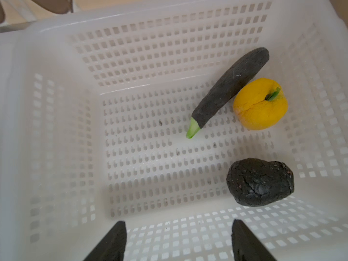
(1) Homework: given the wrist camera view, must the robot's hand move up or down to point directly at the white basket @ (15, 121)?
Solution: up
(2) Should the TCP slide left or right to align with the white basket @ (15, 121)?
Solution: left
